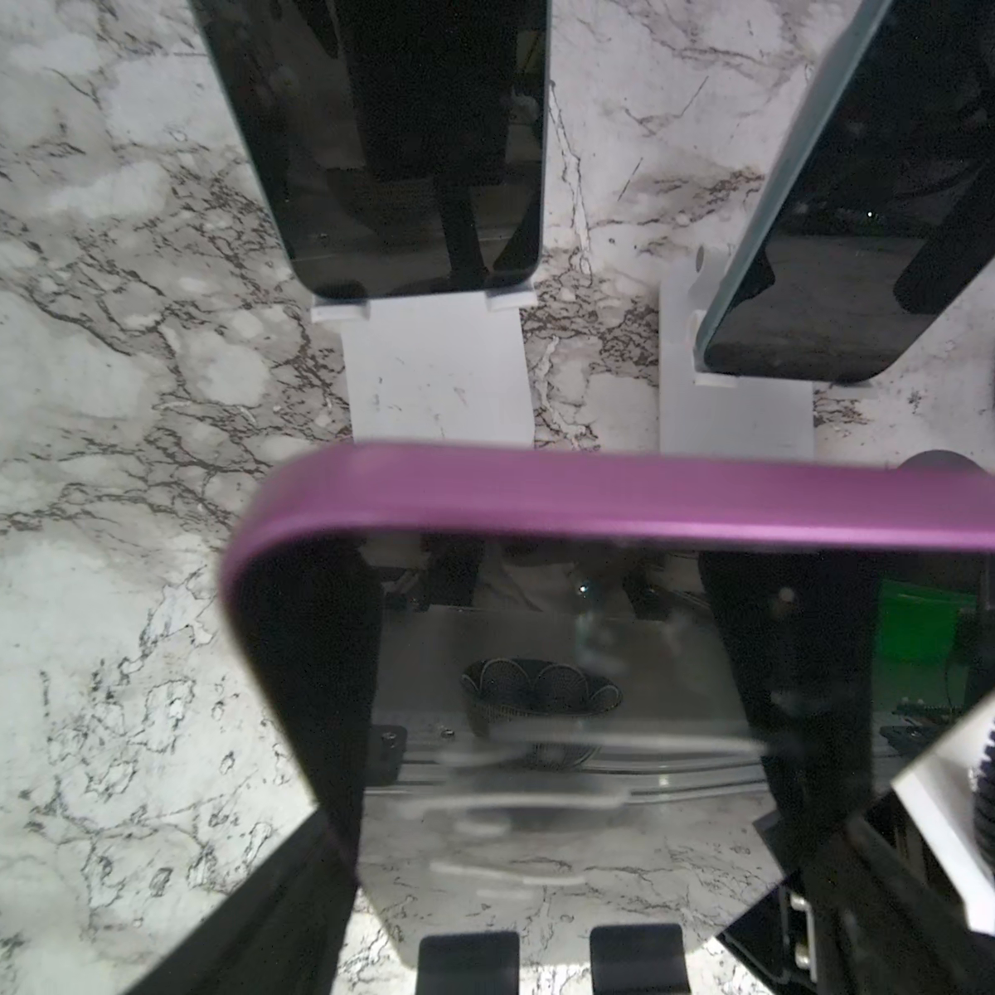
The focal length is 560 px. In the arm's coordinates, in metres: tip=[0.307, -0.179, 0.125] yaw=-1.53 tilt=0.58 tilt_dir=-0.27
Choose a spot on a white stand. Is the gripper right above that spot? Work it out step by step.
White stand: pixel (433, 354)
Going straight down, the gripper lands at: (507, 676)
Gap right in the image ≈ -0.028 m
Gap up in the image ≈ 0.111 m
Image right, in the arm's axes = (cos(yaw), sin(yaw)) = (cos(-1.53), sin(-1.53)) = (0.041, -0.999)
Image up, in the arm's axes = (-sin(yaw), cos(yaw)) = (0.999, 0.041)
Move = gap right × image right + gap up × image up = -0.028 × (0.041, -0.999) + 0.111 × (0.999, 0.041) = (0.110, 0.033) m
New position = tip + move = (0.307, -0.179) + (0.110, 0.033) = (0.417, -0.146) m
Distance to move = √(0.110² + 0.033²) = 0.115 m
Lined up (within 0.02 m)? 0.115 ≥ 0.02, so no
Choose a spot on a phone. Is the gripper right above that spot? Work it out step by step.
Phone: pixel (389, 98)
Going straight down, the gripper lands at: (507, 676)
Gap right in the image ≈ -0.035 m
Gap up in the image ≈ 0.138 m
Image right, in the arm's axes = (cos(yaw), sin(yaw)) = (cos(-1.53), sin(-1.53)) = (0.041, -0.999)
Image up, in the arm's axes = (-sin(yaw), cos(yaw)) = (0.999, 0.041)
Move = gap right × image right + gap up × image up = -0.035 × (0.041, -0.999) + 0.138 × (0.999, 0.041) = (0.136, 0.041) m
New position = tip + move = (0.307, -0.179) + (0.136, 0.041) = (0.443, -0.138) m
Distance to move = √(0.136² + 0.041²) = 0.142 m
Lined up (within 0.02 m)? 0.142 ≥ 0.02, so no
